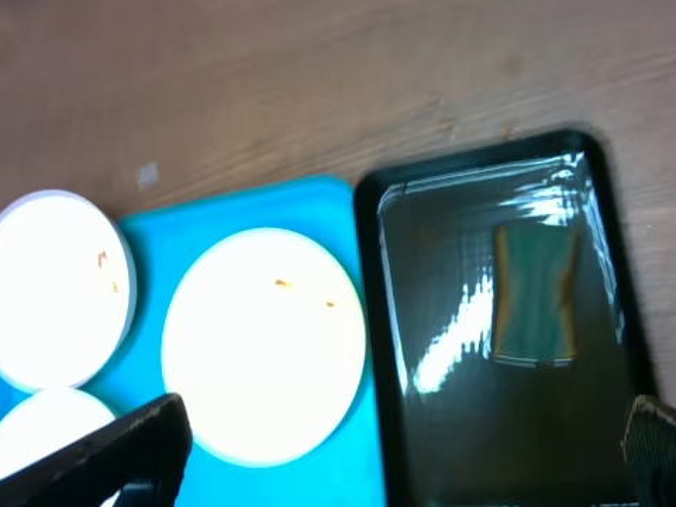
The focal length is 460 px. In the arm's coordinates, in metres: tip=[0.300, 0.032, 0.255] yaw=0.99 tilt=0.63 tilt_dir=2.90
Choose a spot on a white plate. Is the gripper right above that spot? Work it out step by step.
White plate: pixel (264, 333)
Spot straight below the gripper: (489, 351)
Gap right in the image ≈ -0.190 m
Gap up in the image ≈ 0.012 m
Image right, in the arm's axes = (cos(yaw), sin(yaw)) = (cos(0.99), sin(0.99)) = (0.549, 0.836)
Image up, in the arm's axes = (-sin(yaw), cos(yaw)) = (-0.836, 0.549)
Move = gap right * image right + gap up * image up = -0.190 * (0.549, 0.836) + 0.012 * (-0.836, 0.549) = (-0.114, -0.152) m
Goal = tip + move = (0.300, 0.032) + (-0.114, -0.152) = (0.186, -0.120) m
Length of the move = sqrt((-0.114)^2 + (-0.152)^2) = 0.190 m
Lined up (within 0.02 m)? 0.190 >= 0.02, so no
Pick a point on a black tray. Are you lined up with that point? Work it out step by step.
Black tray: pixel (502, 430)
Spot straight below the gripper: (489, 351)
Gap right in the image ≈ 0.008 m
Gap up in the image ≈ -0.057 m
Image right, in the arm's axes = (cos(yaw), sin(yaw)) = (cos(0.99), sin(0.99)) = (0.549, 0.836)
Image up, in the arm's axes = (-sin(yaw), cos(yaw)) = (-0.836, 0.549)
Move = gap right * image right + gap up * image up = 0.008 * (0.549, 0.836) + (-0.057) * (-0.836, 0.549) = (0.052, -0.025) m
Goal = tip + move = (0.300, 0.032) + (0.052, -0.025) = (0.352, 0.007) m
Length of the move = sqrt(0.052^2 + (-0.025)^2) = 0.058 m
Lined up (within 0.02 m)? 0.058 >= 0.02, so no
